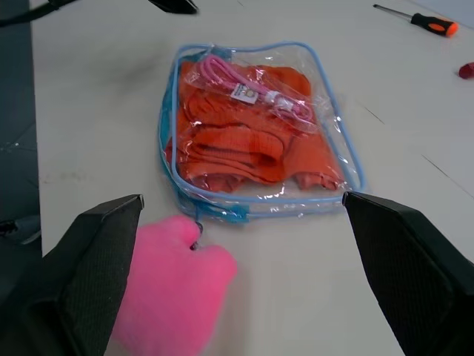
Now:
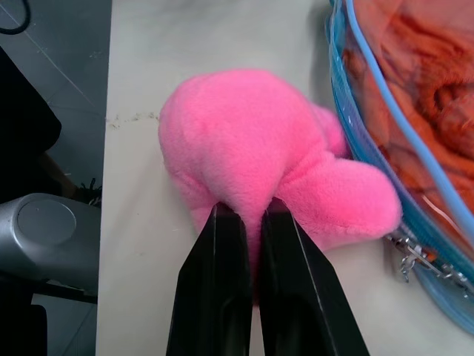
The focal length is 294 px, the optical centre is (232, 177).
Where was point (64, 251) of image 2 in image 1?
out of view
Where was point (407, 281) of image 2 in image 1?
hidden
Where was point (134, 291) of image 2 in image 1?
hidden
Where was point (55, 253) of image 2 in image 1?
out of view
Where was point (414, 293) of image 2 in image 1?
hidden
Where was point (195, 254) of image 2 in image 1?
on the gripper
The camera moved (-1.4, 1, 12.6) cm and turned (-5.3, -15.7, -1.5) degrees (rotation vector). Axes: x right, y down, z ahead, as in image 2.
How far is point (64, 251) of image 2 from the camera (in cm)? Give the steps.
In image 1: out of view, so can't triangulate
Depth by eye ≈ 29.6 cm
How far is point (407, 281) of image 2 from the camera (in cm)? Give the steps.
In image 1: hidden, so can't triangulate
Depth by eye ≈ 11.9 cm
